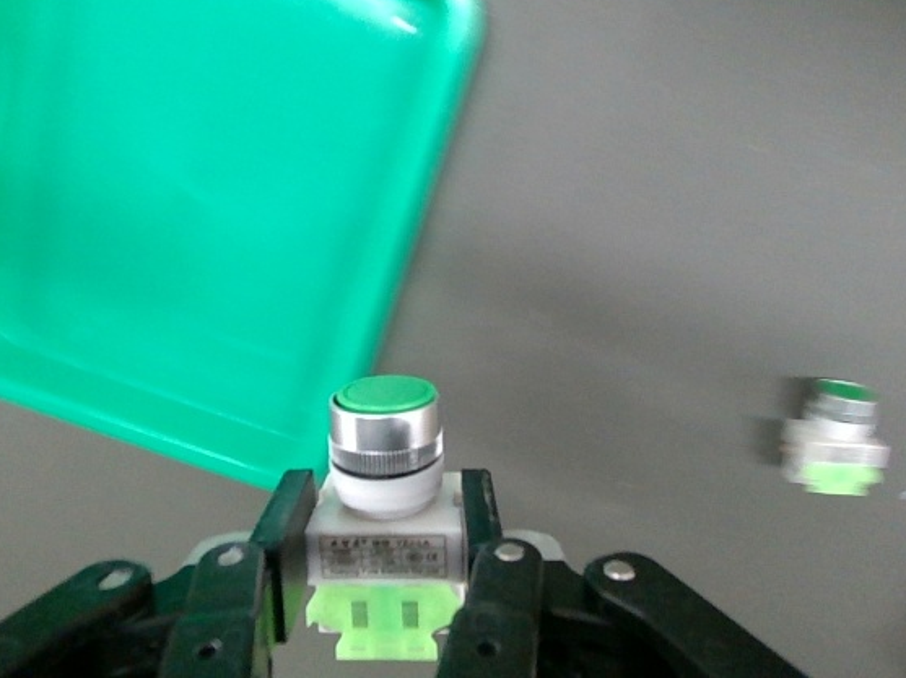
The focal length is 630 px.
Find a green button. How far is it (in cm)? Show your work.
Pixel: (378, 394)
Edge pixels: (335, 395), (436, 395)
Apparent size = 436 − 335 = 101 px
Physical size ≈ 2.4 cm
Distance from the camera = focal length × physical size ÷ apparent size = 630 × 2.4 ÷ 101 = 15.0 cm
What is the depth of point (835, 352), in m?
0.375
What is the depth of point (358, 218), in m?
0.372
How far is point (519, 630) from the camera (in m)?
0.090
